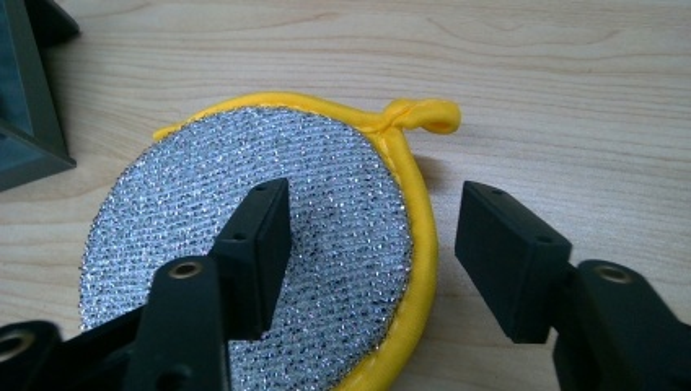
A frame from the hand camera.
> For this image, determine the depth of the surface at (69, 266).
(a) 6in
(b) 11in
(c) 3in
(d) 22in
(a) 6in
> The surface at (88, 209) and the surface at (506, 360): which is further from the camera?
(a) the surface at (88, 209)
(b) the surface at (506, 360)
(a) the surface at (88, 209)
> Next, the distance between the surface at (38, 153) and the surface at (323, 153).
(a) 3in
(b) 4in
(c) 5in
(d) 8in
(c) 5in
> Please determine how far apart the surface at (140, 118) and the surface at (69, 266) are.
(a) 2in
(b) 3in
(b) 3in
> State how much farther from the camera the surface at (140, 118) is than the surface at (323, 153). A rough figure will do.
2in
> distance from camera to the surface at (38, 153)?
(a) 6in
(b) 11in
(a) 6in
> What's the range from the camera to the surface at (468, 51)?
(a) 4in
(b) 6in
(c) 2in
(b) 6in
